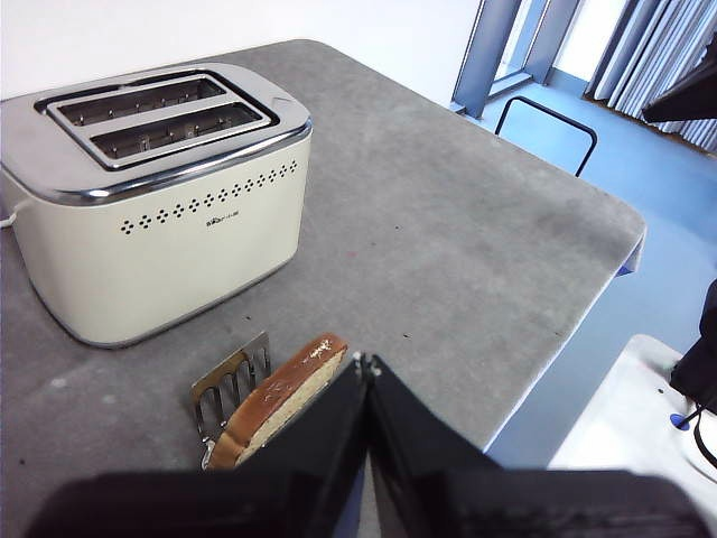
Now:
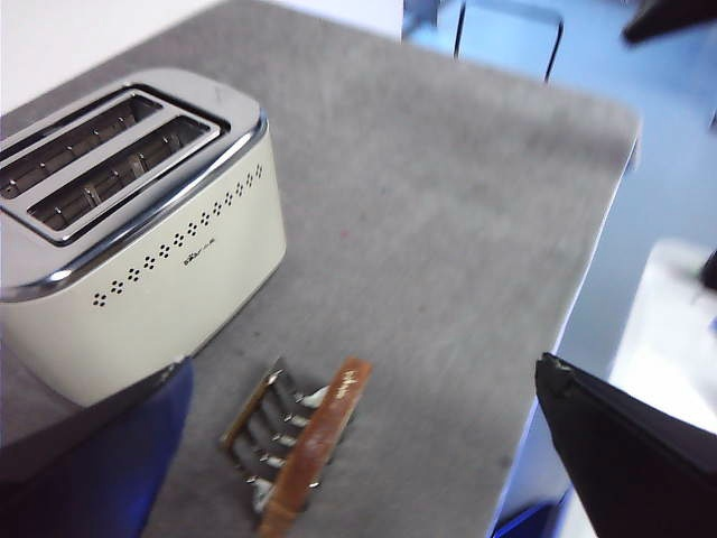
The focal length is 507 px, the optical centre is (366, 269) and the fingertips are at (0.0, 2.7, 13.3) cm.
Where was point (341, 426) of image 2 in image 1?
[307, 380]
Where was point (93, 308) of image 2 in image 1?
[119, 233]
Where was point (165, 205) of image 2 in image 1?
[205, 165]
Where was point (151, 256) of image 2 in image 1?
[182, 205]
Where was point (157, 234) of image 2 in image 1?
[192, 188]
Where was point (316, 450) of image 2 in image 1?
[280, 391]
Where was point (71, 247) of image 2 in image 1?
[117, 174]
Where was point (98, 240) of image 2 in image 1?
[140, 175]
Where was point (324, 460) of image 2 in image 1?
[284, 403]
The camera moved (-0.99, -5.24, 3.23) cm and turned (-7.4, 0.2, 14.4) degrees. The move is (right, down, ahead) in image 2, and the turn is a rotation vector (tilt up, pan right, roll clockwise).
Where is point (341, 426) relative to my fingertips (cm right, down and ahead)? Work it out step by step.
Same point in image 1: (307, 380)
Lens distortion: small
Without the rotation = (307, 380) rotated by (7.4, -0.2, -14.4) degrees = (327, 325)
Parallax in y = 325 - 426 = -101 px
Pixels from centre = 325 - 269 = 56 px
Depth = (focal length * move down - pixels from centre * move ahead) / parallax = (507 * (-5.24) - 56 * 3.23) / (-101) = (-2656.68 - 180.88) / (-101) = -2837.56 / (-101) = 28.1 cm
Right of the camera = (x - centre x) * depth / focal length = (341 - 366) * 28.1 / 507 = -1.4 cm
Down from the camera = (y - centre y) * depth / focal length = (426 - 269) * 28.1 / 507 = 8.7 cm
Offset = (right, down, depth) - fingertips = (-1.4, 8.7, 28.1) - (0.0, 2.7, 13.3) = (-1.4, 6.0, 14.8) cm
Between the fingers? no
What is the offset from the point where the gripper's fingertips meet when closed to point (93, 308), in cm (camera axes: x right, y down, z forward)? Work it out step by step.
Same point in image 1: (119, 233)
Lens distortion: small
Without the rotation = (119, 233) rotated by (7.4, -0.2, -14.4) degrees = (105, 231)
Parallax in y = 231 - 308 = -77 px
Pixels from centre = 231 - 269 = -38 px
Depth = (focal length * move down - pixels from centre * move ahead) / parallax = (507 * (-5.24) - (-38) * 3.23) / (-77) = (-2656.68 - (-122.74)) / (-77) = -2533.94 / (-77) = 32.9 cm
Right of the camera ~ -17.5 cm
Down from the camera ~ 2.5 cm
Offset = (right, down, depth) - fingertips = (-17.5, 2.5, 32.9) - (0.0, 2.7, 13.3) = (-17.5, -0.2, 19.6) cm
Between the fingers? no
